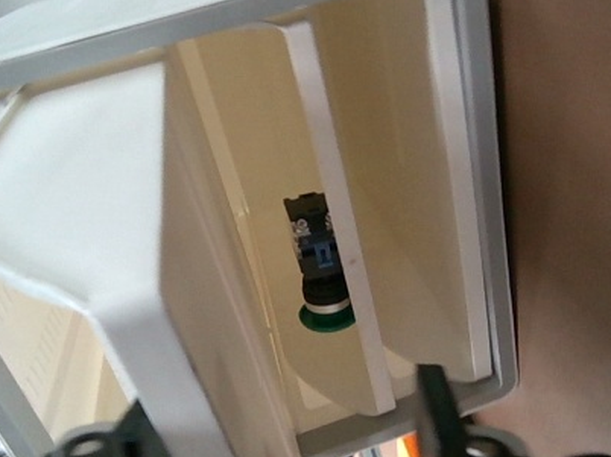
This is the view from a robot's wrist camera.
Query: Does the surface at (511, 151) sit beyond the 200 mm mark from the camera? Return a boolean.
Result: true
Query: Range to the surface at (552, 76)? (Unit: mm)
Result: approx. 237 mm
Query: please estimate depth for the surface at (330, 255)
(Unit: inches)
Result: approx. 13.0 in
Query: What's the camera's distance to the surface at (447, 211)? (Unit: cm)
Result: approx. 34.7 cm
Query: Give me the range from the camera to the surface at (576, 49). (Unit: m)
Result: approx. 0.215 m
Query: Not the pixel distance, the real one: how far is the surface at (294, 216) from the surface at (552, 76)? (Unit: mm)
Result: approx. 155 mm
